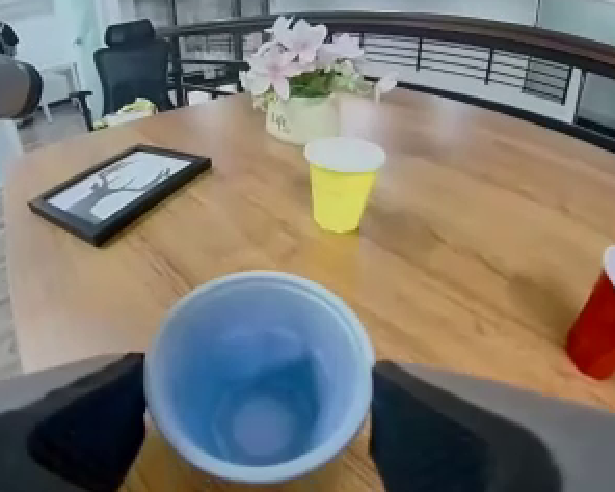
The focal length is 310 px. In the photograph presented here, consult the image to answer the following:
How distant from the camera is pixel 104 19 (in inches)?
72.58

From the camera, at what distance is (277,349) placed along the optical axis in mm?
114

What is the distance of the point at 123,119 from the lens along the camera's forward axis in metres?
1.483

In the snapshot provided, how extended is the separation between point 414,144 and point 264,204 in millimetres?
314

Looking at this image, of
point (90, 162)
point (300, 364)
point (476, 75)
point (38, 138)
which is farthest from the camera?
point (476, 75)

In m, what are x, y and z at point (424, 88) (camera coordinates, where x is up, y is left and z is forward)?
(0.502, -0.399, 0.948)

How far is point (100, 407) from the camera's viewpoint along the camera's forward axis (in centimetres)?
6.3

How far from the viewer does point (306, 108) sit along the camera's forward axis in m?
0.450

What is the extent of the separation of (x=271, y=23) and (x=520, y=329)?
57.88 inches

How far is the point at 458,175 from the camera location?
438mm

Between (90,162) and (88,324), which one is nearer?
(88,324)

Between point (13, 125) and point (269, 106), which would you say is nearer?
point (269, 106)

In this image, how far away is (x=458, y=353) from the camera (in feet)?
0.720

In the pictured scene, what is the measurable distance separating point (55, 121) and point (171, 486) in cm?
487.8

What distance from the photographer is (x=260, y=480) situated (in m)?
0.071

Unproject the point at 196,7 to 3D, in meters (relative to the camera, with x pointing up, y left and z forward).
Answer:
(4.349, 1.896, 4.520)

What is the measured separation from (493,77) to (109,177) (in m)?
6.274

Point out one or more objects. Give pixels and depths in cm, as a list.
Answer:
- yellow cup (341,179): 27.4 cm
- upright blue cup (258,383): 11.6 cm
